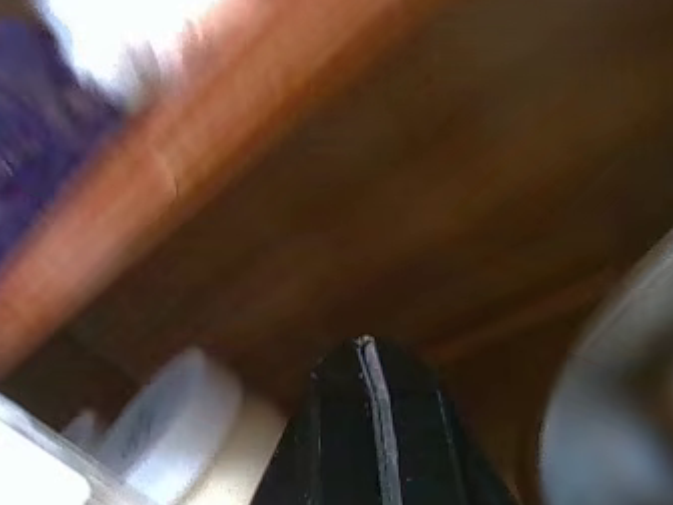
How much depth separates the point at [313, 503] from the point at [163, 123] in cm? approx. 5.6 cm
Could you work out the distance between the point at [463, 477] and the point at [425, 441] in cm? approx. 0.6 cm
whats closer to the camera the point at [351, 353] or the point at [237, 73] the point at [351, 353]
